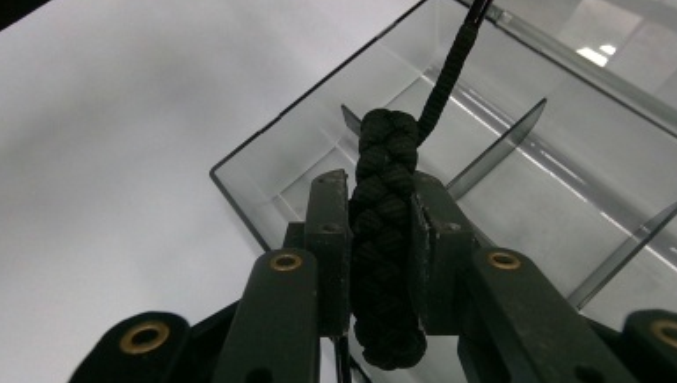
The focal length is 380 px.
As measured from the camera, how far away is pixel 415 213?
0.082 metres

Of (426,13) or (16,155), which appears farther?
(16,155)

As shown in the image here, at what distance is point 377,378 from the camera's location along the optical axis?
5.79 inches

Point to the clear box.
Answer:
(269, 169)

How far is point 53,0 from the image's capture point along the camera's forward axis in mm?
301

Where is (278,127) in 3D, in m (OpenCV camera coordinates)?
(-0.023, -0.025, 0.152)

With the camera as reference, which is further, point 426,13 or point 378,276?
point 426,13

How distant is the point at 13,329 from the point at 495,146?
9.67 inches

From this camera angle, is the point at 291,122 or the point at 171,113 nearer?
the point at 291,122

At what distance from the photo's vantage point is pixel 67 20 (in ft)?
0.945

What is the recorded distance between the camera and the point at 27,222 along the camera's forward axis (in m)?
0.222

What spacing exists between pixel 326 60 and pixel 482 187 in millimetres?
111

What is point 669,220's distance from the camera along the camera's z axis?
135 mm

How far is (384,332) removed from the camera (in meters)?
0.086

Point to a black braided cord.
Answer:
[382, 236]

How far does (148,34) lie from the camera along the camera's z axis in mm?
260

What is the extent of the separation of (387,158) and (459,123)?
0.107 metres

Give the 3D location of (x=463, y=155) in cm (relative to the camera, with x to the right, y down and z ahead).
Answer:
(5.7, -1.6, 17.2)

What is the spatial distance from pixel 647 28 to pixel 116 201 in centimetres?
28.4
